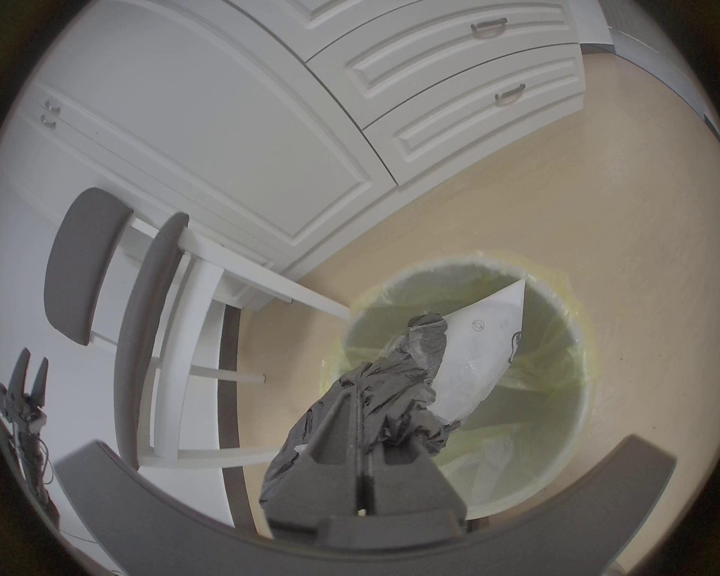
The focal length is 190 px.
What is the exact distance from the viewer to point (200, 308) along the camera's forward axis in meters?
0.20

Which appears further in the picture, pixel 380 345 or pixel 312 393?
pixel 312 393

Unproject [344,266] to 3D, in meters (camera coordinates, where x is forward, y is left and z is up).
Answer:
(0.627, 0.051, 0.073)

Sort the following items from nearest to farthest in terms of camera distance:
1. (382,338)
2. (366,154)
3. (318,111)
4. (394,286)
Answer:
(394,286) → (382,338) → (318,111) → (366,154)

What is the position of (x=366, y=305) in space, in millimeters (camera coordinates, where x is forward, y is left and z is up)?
(206, -7, -17)

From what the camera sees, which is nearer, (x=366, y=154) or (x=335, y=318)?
(x=366, y=154)

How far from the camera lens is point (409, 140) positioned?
386 mm

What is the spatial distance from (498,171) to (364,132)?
0.37m

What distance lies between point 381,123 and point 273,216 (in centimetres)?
35.8

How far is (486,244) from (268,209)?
54.3 cm

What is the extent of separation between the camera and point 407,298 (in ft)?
0.67

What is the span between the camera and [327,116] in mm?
314

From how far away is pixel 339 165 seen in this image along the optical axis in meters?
0.42

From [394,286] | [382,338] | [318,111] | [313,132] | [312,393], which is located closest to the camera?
[394,286]

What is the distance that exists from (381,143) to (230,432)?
118.4cm

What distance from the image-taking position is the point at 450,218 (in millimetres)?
456

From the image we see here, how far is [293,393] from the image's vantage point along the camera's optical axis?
0.55 meters

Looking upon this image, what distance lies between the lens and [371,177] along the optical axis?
457mm

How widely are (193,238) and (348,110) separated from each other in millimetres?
375

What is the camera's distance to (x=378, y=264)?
54.5 centimetres

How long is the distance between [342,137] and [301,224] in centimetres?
26.1

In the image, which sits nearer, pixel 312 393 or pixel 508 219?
pixel 508 219

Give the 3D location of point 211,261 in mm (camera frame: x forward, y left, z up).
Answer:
(207, 188, 35)
